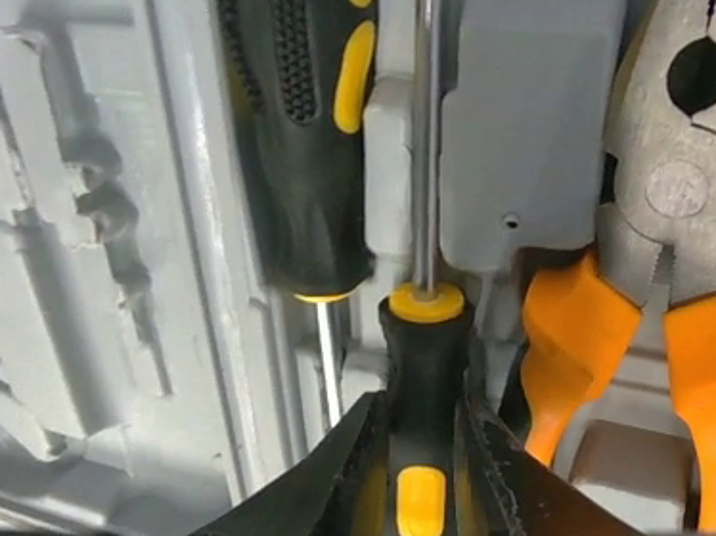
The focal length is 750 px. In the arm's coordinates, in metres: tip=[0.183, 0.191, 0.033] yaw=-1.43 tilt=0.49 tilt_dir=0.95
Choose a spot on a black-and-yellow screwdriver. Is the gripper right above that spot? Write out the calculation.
Black-and-yellow screwdriver: at (427, 314)
Where the gripper would land: (420, 408)
Error right in the picture ≈ 0.002 m
Error up in the picture ≈ 0.023 m
Picture right, in the arm's axes = (cos(yaw), sin(yaw)) = (cos(-1.43), sin(-1.43)) = (0.140, -0.990)
Picture up, in the arm's axes = (-sin(yaw), cos(yaw)) = (0.990, 0.140)
Move = error right × picture right + error up × picture up = 0.002 × (0.140, -0.990) + 0.023 × (0.990, 0.140) = (0.023, 0.001) m
New position = tip + move = (0.183, 0.191) + (0.023, 0.001) = (0.206, 0.192) m
Length of the move = √(0.023² + 0.001²) = 0.023 m
Lined up (within 0.02 m)? 0.023 ≥ 0.02, so no
